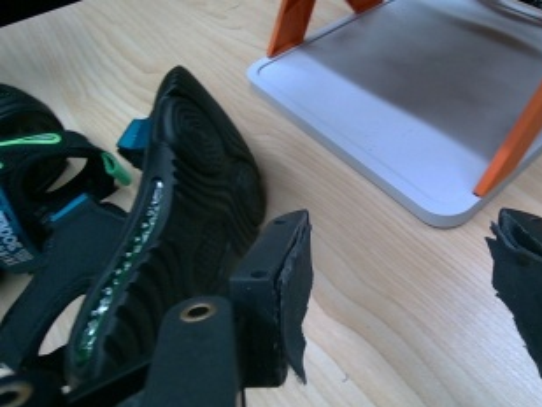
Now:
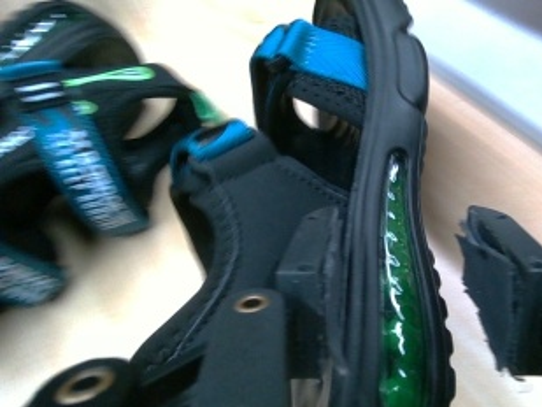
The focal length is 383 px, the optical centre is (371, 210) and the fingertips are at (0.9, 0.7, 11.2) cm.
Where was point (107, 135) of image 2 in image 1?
[10, 188]
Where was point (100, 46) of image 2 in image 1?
[19, 117]
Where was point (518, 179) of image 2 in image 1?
[365, 214]
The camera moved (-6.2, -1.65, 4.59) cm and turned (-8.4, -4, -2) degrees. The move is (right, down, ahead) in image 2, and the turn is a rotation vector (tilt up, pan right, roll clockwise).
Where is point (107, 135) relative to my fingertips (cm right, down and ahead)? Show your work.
Same point in image 1: (10, 188)
Lens distortion: small
Without the rotation = (10, 188) rotated by (8.4, 4, 2) degrees = (53, 122)
Disparity in x = 53 - 107 = -54 px
Pixels from centre = 53 - 371 = -318 px
Depth = (focal length × move right - pixels from centre × move ahead) / disparity = (383 × (-6.2) - (-318) × 4.59) / (-54) = (-2374.6 - (-1459.62)) / (-54) = -914.98 / (-54) = 16.9 cm
Right of the camera ≈ -11.8 cm
Down from the camera ≈ -3.3 cm
Offset = (right, down, depth) - fingertips = (-11.8, -3.3, 16.9) - (0.9, 0.7, 11.2) = (-12.7, -4.0, 5.7) cm
Would the fingertips close on that exact spot? no
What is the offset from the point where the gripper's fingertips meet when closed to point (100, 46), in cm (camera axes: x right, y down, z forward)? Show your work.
Same point in image 1: (19, 117)
Lens distortion: small
Without the rotation = (19, 117) rotated by (8.4, 4, 2) degrees = (54, 51)
Disparity in x = 54 - 100 = -46 px
Pixels from centre = 54 - 371 = -317 px
Depth = (focal length × move right - pixels from centre × move ahead) / disparity = (383 × (-6.2) - (-317) × 4.59) / (-46) = (-2374.6 - (-1455.03)) / (-46) = -919.57 / (-46) = 20.0 cm
Right of the camera ≈ -14.3 cm
Down from the camera ≈ -8.7 cm
Offset = (right, down, depth) - fingertips = (-14.3, -8.7, 20.0) - (0.9, 0.7, 11.2) = (-15.2, -9.4, 8.8) cm
Would the fingertips close on that exact spot? no
